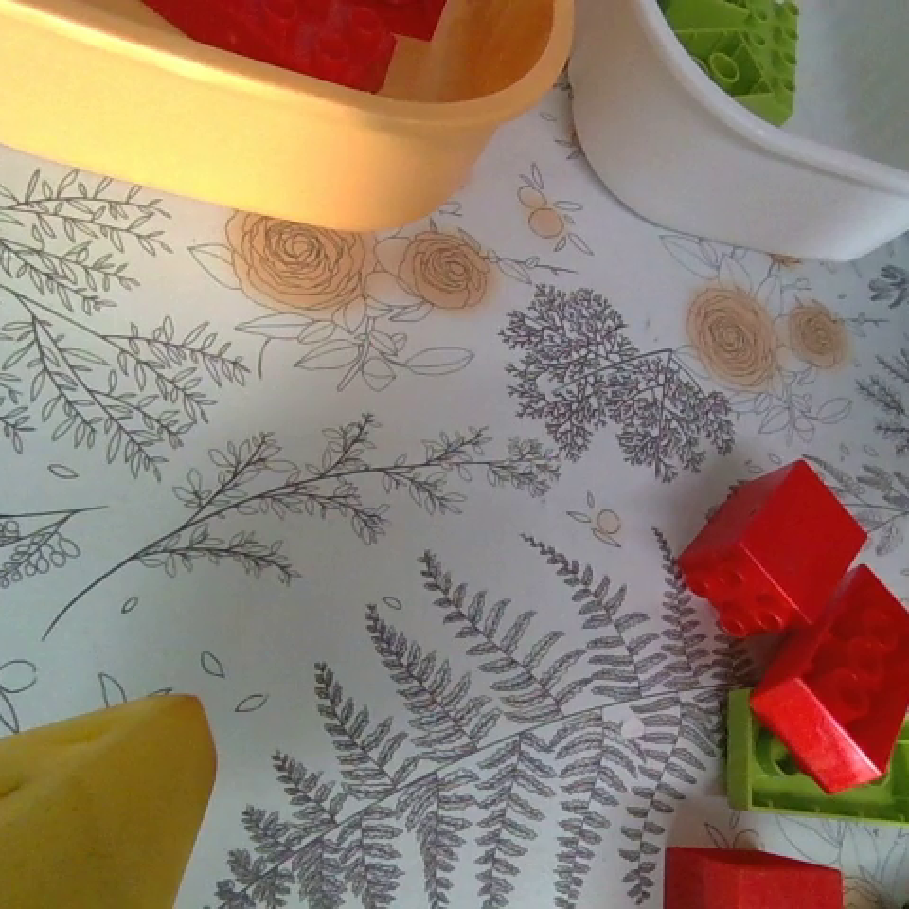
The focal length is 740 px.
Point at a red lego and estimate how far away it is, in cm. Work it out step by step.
Pixel: (773, 546)
Opposite edges: (722, 604), (834, 496)
Size in pixels = sqrt((834 - 722)^2 + (604 - 496)^2) = 156 px
Physical size ≈ 4.6 cm
Distance from the camera = focal length * physical size / size in pixels = 740 * 4.6 / 156 = 21.8 cm
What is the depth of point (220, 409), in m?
0.183
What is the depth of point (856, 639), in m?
0.211
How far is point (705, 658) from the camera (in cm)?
21.9
